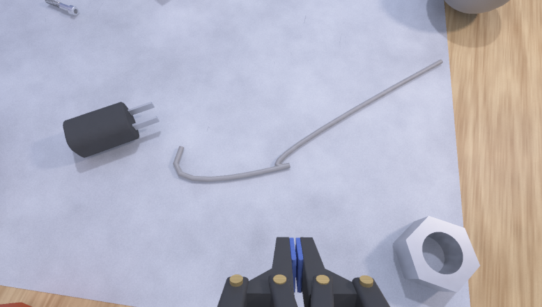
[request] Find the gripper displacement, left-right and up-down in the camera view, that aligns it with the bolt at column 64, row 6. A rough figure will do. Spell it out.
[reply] Left nineteen centimetres / up thirteen centimetres.
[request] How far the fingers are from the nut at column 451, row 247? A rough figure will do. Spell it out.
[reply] Twelve centimetres.
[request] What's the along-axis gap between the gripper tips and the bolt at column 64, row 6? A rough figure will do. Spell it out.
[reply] Sixteen centimetres.
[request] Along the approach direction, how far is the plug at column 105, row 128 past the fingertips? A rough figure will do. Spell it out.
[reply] Eight centimetres.
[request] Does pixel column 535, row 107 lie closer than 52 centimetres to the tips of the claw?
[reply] Yes.
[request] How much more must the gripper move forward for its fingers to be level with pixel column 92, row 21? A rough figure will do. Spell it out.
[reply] Sixteen centimetres.
